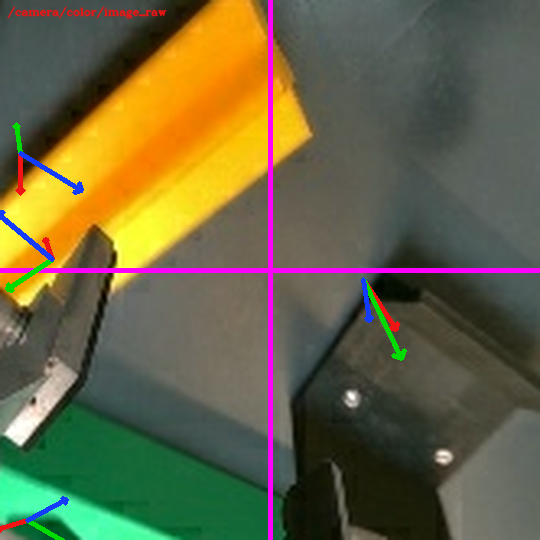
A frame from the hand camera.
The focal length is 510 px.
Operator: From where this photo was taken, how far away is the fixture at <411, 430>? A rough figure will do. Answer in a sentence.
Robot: It's 32 centimeters away.
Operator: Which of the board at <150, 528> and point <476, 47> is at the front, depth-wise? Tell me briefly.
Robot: Point <476, 47>, it seems.
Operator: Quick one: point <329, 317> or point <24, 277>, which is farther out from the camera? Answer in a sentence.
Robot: Point <329, 317> sits farther back.
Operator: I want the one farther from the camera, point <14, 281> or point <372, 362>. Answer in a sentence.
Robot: Point <372, 362>, it's more distant.
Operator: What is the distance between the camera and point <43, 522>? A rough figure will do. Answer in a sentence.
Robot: It's 32 centimeters away.
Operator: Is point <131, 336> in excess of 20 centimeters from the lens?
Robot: Yes.
